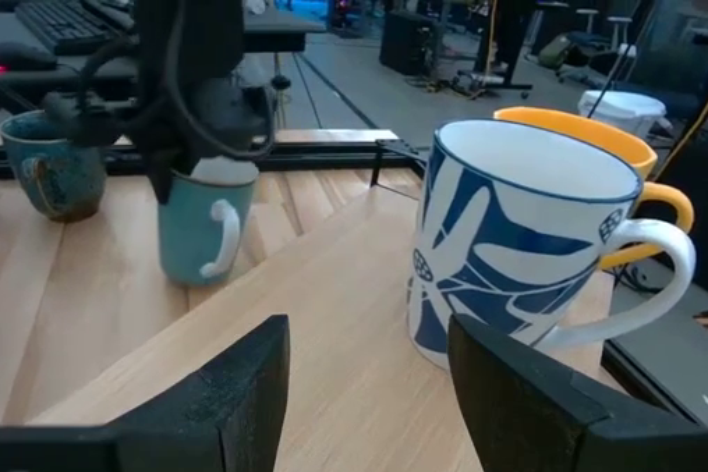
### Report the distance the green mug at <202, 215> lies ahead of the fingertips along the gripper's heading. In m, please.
0.297 metres

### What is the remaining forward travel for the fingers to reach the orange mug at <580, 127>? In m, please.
0.199 metres

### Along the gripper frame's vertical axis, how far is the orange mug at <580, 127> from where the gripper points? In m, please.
0.031 metres up

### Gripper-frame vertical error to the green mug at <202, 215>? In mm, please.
55 millimetres down

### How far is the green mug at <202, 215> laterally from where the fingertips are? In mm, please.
127 millimetres left

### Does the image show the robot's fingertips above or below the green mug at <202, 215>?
below

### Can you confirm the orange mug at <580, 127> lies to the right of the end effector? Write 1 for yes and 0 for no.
1

